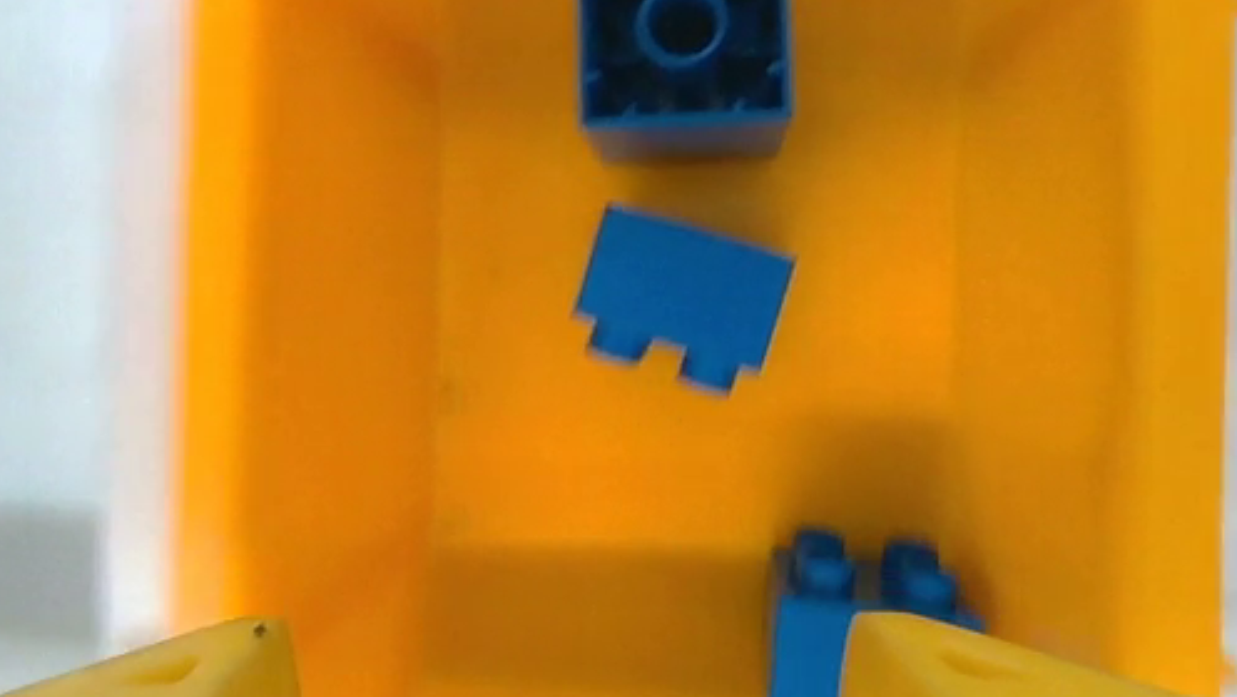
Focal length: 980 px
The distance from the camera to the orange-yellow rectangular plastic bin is 147mm.
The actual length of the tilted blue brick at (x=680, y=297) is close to 31mm.
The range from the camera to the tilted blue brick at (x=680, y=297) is 156mm.
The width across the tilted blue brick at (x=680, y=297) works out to 19mm.
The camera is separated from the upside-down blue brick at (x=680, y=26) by 153mm.
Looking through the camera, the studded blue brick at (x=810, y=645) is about 154mm away.
